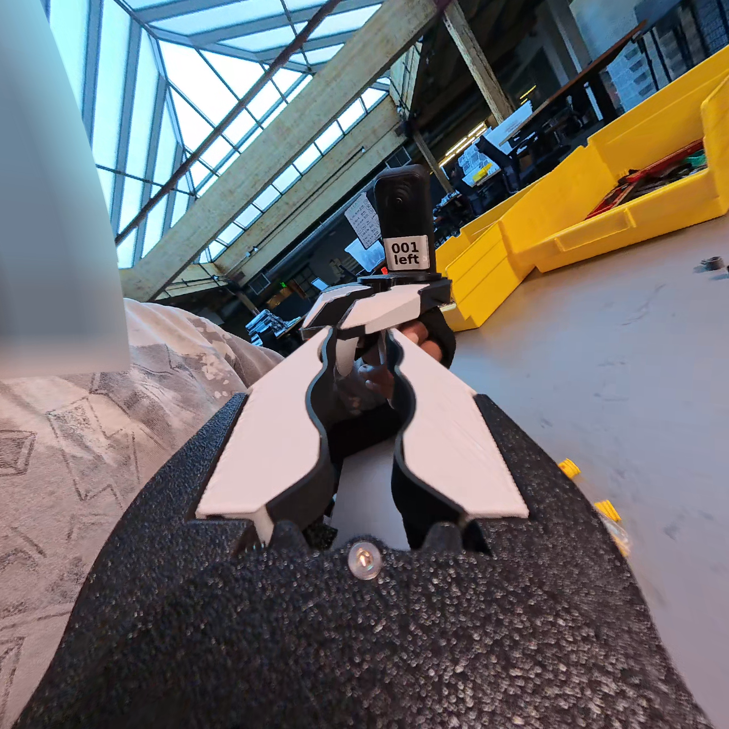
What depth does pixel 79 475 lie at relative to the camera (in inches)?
7.15

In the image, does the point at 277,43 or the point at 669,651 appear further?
the point at 277,43

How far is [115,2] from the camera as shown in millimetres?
3688

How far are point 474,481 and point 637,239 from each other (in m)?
0.420

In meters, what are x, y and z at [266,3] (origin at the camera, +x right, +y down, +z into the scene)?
(-1.400, -5.143, 4.363)

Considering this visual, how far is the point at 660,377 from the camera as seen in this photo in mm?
196

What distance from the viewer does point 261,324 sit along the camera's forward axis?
171.42 inches

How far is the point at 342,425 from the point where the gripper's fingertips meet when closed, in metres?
0.276

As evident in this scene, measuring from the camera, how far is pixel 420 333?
217 millimetres

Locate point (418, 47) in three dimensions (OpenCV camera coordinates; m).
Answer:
(0.850, -4.950, 4.773)

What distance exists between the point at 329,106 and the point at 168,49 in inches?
99.38

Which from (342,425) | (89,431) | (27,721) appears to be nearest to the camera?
(27,721)

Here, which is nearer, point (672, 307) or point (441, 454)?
point (441, 454)

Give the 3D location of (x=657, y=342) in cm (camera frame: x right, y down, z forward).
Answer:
(21.0, -1.6, 21.9)

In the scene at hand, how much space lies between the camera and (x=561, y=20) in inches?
169.95

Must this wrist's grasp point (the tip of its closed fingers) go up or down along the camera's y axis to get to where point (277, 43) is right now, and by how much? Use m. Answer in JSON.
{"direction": "up", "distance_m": 5.027}

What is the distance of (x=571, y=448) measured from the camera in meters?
0.197

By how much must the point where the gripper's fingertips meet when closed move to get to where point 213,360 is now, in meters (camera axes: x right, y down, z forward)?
(-0.161, 0.010, 0.175)

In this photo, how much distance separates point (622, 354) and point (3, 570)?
38.8cm

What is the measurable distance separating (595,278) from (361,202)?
217.8 cm

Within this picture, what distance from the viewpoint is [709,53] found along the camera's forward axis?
334.5 cm

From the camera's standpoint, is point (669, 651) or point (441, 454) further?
point (669, 651)

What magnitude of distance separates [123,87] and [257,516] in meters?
6.621

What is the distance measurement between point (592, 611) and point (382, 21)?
6.076 metres

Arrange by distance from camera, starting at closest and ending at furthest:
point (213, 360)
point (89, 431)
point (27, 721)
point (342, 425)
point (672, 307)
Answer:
point (27, 721)
point (89, 431)
point (672, 307)
point (213, 360)
point (342, 425)

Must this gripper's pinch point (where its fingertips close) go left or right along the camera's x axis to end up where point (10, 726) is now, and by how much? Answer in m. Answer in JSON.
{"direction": "left", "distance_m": 0.143}

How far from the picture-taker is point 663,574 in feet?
0.408
